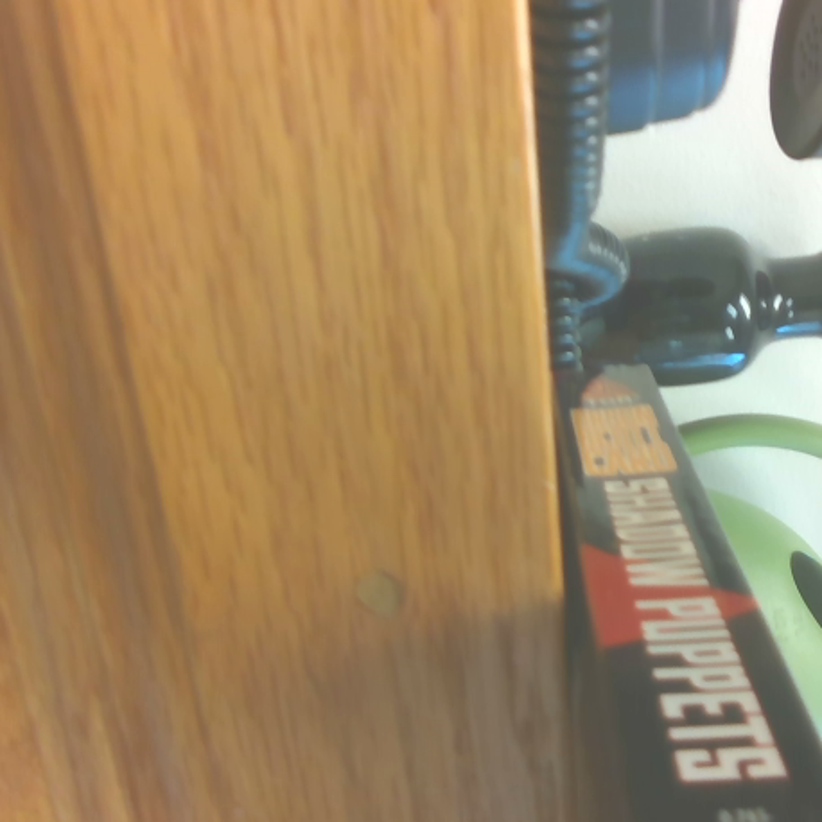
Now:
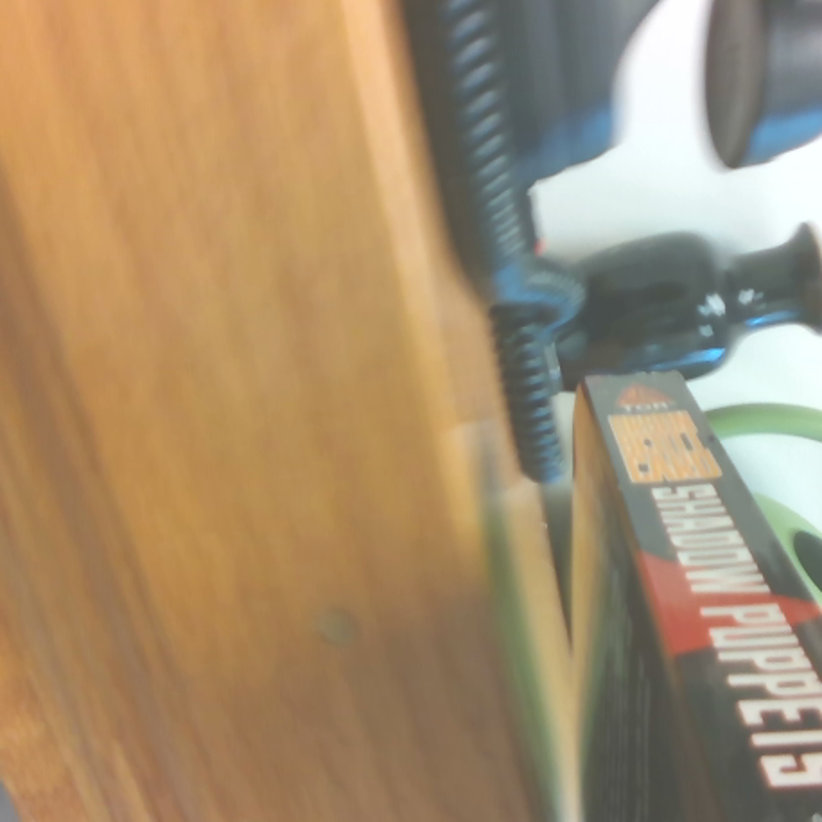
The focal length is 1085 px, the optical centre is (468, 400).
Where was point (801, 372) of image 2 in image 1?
[819, 387]
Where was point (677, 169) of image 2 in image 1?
[720, 163]
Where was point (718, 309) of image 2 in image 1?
[747, 312]
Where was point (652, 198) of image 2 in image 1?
[690, 190]
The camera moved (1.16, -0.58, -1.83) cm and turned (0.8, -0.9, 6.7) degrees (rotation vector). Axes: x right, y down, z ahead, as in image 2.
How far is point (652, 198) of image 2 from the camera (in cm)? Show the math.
In image 1: (690, 190)
Lens distortion: small
With the camera's turn undone = (690, 190) rotated by (-0.8, 0.9, -6.7) degrees = (682, 180)
Disparity in x = 682 − 652 = 30 px
Pixels from centre = 682 − 468 = 214 px
Depth = (focal length × move right − pixels from centre × move ahead) ÷ disparity = (1085 × 1.16 − 214 × (-1.83)) ÷ 30 = (1258.6 − (-391.62)) ÷ 30 = 1650.22 ÷ 30 = 55.0 cm
